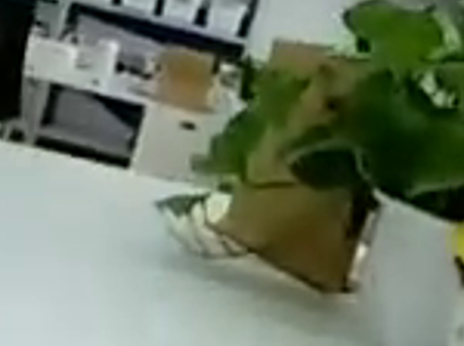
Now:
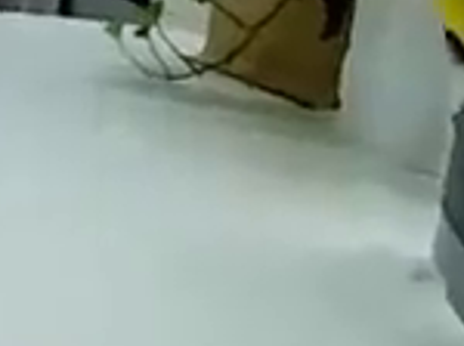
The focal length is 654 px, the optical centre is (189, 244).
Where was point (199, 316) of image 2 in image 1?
out of view
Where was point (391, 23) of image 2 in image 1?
[409, 241]
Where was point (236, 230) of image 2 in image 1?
out of view
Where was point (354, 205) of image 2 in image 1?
out of view
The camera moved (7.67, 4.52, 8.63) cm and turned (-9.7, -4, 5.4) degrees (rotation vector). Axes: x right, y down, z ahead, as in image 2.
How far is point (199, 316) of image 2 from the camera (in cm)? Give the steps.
In image 1: out of view, so can't triangulate
Depth by eye: about 22.6 cm
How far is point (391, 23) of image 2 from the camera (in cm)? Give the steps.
In image 1: (409, 241)
Lens distortion: too large to triangulate
Depth by eye: about 41.5 cm
